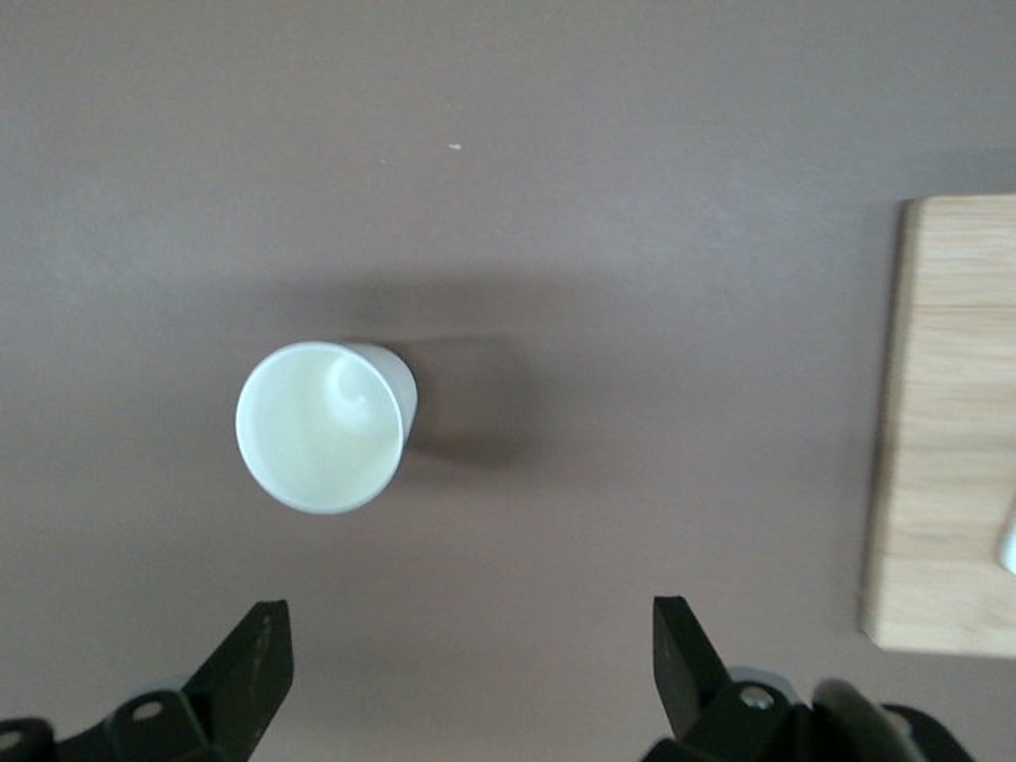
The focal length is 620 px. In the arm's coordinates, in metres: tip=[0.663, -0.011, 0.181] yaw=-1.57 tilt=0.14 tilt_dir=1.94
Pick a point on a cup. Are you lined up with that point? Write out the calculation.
Cup: pixel (326, 411)
Where the gripper would land: (530, 437)
Gap right in the image ≈ -0.111 m
Gap up in the image ≈ 0.015 m
Image right, in the arm's axes = (cos(yaw), sin(yaw)) = (cos(-1.57), sin(-1.57)) = (0.001, -1.000)
Image up, in the arm's axes = (-sin(yaw), cos(yaw)) = (1.000, 0.001)
Move = gap right × image right + gap up × image up = -0.111 × (0.001, -1.000) + 0.015 × (1.000, 0.001) = (0.015, 0.111) m
Goal = tip + move = (0.663, -0.011) + (0.015, 0.111) = (0.678, 0.100) m
Length of the move = √(0.015² + 0.111²) = 0.112 m
Lined up (within 0.02 m)? 0.112 ≥ 0.02, so no
